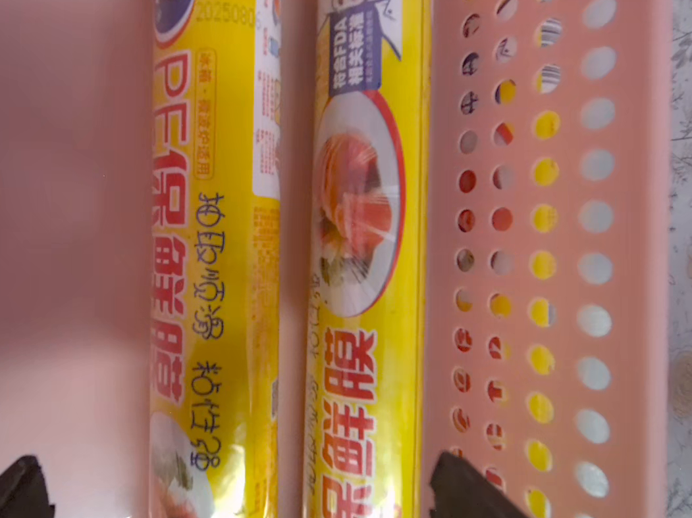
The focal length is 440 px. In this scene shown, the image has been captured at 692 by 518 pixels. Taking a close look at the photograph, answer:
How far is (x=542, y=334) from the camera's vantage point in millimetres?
168

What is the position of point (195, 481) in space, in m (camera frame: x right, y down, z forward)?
(-0.041, 0.056, 0.117)

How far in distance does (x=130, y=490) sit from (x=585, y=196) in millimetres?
169

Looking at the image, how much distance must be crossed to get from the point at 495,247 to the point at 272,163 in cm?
9.4

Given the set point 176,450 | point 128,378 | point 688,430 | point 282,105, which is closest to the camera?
point 176,450

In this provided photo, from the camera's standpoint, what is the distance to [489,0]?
17.2cm

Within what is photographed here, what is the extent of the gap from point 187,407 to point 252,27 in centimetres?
9.9

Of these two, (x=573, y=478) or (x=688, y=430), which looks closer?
(x=573, y=478)

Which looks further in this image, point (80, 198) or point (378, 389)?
point (378, 389)

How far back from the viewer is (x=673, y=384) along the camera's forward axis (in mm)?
303

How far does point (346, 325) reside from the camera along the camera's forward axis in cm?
14.8

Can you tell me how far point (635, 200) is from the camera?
5.75 inches

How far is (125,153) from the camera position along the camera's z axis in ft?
0.431

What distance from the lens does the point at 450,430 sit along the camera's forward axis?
19.6cm

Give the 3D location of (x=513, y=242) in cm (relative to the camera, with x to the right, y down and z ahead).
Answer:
(5.6, -0.6, 17.3)

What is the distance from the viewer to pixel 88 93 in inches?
4.86

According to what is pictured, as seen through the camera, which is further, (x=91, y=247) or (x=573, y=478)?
(x=573, y=478)

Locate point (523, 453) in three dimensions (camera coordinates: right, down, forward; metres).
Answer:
(0.058, 0.062, 0.176)

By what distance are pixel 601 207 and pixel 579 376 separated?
0.163 feet

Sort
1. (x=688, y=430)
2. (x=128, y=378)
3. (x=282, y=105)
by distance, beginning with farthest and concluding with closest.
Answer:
(x=688, y=430) → (x=282, y=105) → (x=128, y=378)

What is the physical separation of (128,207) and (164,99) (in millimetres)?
39

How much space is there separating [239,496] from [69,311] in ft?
0.237

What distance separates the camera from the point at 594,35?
0.148 meters
